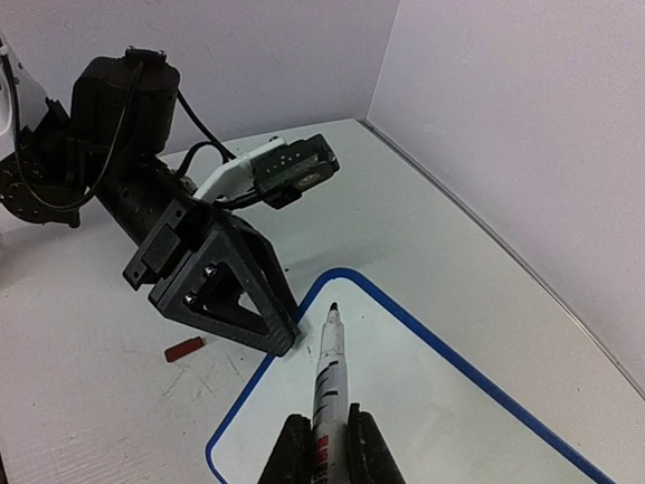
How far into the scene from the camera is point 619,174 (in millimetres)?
408

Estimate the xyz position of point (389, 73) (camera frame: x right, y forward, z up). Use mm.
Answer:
(134, 714, 338)

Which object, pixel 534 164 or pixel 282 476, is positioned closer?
pixel 282 476

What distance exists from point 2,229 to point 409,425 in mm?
550

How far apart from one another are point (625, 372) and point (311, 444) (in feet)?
1.993

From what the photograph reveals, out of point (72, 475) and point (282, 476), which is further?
point (72, 475)

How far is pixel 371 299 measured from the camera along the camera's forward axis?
21.0cm

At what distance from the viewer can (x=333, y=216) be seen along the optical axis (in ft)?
1.795

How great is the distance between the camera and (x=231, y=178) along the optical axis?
22.3 centimetres

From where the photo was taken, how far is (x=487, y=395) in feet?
0.566

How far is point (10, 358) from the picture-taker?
11.89 inches

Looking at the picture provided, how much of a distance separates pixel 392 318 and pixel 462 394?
5.5 centimetres

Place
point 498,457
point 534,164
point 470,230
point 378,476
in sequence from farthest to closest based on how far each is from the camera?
1. point 470,230
2. point 534,164
3. point 498,457
4. point 378,476

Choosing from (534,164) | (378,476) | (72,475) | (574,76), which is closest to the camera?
(378,476)

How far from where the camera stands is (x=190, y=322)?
0.216m

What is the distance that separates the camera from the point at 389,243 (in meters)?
0.527

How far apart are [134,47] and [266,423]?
0.501m

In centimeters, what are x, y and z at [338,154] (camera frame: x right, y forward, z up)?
(2.7, 65.7, 15.1)

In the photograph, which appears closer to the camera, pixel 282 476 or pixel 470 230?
pixel 282 476

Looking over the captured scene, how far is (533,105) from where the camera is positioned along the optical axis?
1.605ft

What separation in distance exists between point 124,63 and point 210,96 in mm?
394

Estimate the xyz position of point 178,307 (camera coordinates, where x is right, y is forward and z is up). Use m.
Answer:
(-0.084, 0.212, -0.039)

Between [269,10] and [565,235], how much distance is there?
57.3 centimetres
